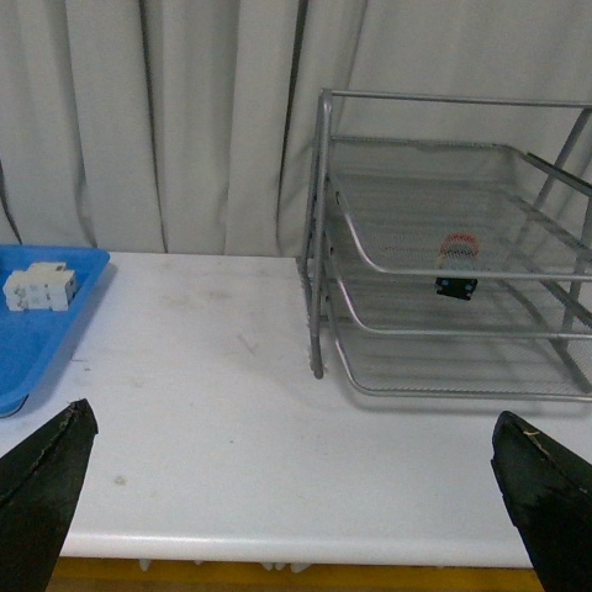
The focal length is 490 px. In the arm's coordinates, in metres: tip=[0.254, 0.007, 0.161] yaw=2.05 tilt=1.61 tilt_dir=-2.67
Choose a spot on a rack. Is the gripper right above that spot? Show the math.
Rack: pixel (318, 236)
Where the gripper would land: below the picture
Gap right in the picture: about 0.080 m
Gap up in the picture: about 0.419 m
Picture right, in the arm's axes = (cos(yaw), sin(yaw)) = (cos(2.05), sin(2.05)) = (-0.461, 0.887)
Picture up, in the arm's axes = (-sin(yaw), cos(yaw)) = (-0.887, -0.461)
Move = gap right * picture right + gap up * picture up = 0.080 * (-0.461, 0.887) + 0.419 * (-0.887, -0.461) = (-0.409, -0.122) m
New position = tip + move = (0.254, 0.007) + (-0.409, -0.122) = (-0.155, -0.115) m
Length of the move = sqrt((-0.409)^2 + (-0.122)^2) = 0.427 m
Lined up (within 0.02 m)? 0.427 >= 0.02, so no
